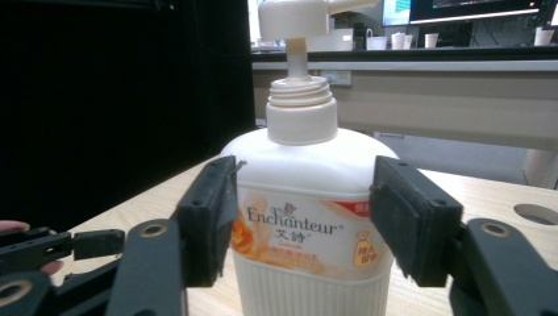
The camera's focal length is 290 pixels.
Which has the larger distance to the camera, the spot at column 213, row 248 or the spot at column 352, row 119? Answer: The spot at column 352, row 119
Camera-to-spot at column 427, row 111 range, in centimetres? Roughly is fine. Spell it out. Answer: One hundred forty-three centimetres
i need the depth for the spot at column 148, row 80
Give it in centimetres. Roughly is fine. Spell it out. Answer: One hundred thirty centimetres
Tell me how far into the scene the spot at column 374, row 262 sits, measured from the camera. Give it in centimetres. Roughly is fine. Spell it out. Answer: Thirteen centimetres
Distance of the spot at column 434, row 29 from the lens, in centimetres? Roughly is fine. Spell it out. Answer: One hundred seventy-four centimetres
